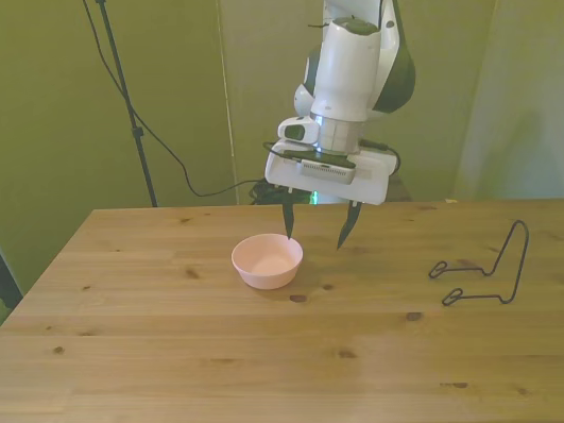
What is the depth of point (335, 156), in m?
0.64
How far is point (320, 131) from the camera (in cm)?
61.8
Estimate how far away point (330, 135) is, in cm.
61.4
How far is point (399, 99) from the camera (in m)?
0.67
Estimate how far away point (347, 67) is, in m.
0.57
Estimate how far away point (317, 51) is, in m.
0.64
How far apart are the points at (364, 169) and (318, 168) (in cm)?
7.3
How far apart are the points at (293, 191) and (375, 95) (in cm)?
20.1
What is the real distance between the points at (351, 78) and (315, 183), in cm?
16.9
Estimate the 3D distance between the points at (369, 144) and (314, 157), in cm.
8.5
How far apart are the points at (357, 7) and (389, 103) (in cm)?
21.3
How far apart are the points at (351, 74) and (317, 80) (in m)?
0.06
